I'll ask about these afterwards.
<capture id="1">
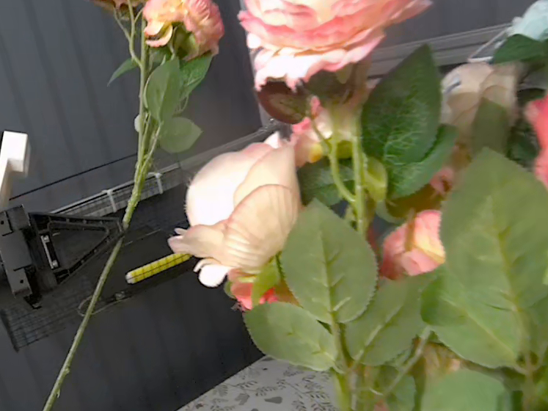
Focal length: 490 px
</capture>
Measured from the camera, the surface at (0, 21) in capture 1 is 66.0 centimetres away.
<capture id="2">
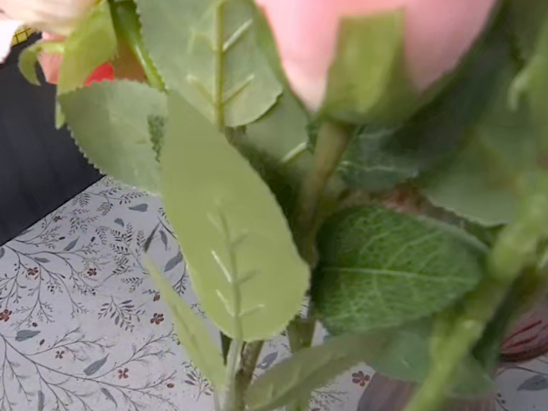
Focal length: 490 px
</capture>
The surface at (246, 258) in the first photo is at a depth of 26.1 centimetres.
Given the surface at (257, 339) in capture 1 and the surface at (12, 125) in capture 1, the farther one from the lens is the surface at (12, 125) in capture 1.
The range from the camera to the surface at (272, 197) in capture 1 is 25.6 centimetres.
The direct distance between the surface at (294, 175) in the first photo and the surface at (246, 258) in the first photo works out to 4.6 centimetres.
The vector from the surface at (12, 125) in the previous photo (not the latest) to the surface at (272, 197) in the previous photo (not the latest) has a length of 58.2 centimetres.
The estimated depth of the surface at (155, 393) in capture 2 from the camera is 50.7 centimetres.
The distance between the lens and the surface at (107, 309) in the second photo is 58.8 centimetres.
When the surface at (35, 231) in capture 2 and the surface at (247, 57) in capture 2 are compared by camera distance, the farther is the surface at (35, 231) in capture 2.
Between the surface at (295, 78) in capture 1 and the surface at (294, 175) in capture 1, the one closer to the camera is the surface at (295, 78) in capture 1.
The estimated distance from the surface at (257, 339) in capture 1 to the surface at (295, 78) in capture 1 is 12.8 centimetres.
